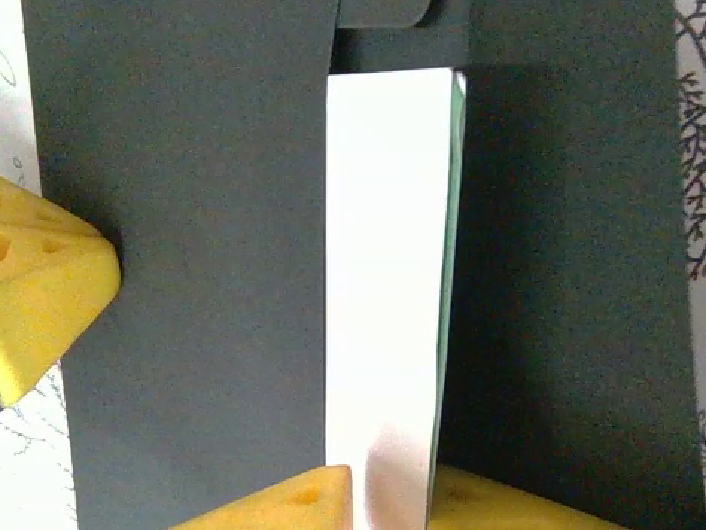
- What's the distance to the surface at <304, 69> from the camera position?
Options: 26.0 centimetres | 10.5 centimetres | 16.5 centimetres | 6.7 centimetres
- 10.5 centimetres
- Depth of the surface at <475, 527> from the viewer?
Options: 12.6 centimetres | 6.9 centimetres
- 6.9 centimetres
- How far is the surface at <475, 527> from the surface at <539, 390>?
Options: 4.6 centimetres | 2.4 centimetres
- 2.4 centimetres
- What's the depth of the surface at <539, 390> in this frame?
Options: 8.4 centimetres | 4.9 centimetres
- 8.4 centimetres
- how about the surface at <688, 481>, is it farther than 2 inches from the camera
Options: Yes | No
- Yes
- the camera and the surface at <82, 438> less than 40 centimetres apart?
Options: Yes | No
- Yes
